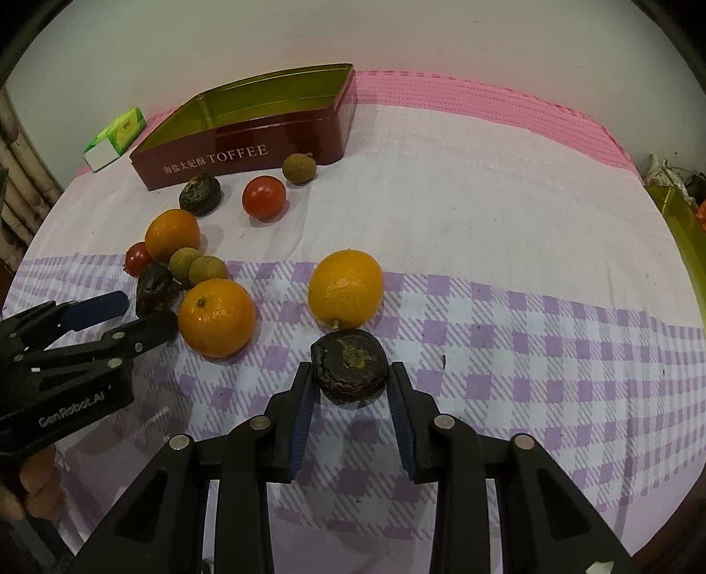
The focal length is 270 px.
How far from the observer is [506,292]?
14.4 cm

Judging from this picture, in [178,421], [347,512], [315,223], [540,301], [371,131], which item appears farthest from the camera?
[371,131]

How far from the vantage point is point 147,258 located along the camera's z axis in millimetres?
158

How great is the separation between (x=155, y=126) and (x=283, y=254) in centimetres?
52.3

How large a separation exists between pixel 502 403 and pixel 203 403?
156mm

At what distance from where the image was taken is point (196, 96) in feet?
0.921

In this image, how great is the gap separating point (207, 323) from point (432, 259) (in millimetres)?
127

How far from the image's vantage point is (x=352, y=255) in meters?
0.129

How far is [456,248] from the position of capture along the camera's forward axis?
0.529ft

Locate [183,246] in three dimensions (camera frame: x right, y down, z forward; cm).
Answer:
(-11.2, -2.8, 15.6)

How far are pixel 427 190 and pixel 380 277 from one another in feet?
0.336

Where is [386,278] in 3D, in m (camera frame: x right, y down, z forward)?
(0.019, -0.005, 0.153)

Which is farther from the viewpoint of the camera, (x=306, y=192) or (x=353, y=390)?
(x=306, y=192)

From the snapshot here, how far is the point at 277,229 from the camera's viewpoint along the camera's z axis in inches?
7.07

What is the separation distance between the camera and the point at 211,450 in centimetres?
6.4

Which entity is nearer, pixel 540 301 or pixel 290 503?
pixel 290 503

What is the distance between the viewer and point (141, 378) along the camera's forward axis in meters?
0.130
